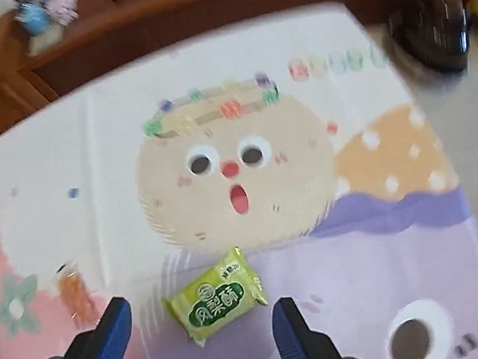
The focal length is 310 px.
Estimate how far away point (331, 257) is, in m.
0.227
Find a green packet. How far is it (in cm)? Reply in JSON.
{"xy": [230, 289], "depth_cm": 22.2}
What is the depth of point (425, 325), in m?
0.195
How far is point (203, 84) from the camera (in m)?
0.289
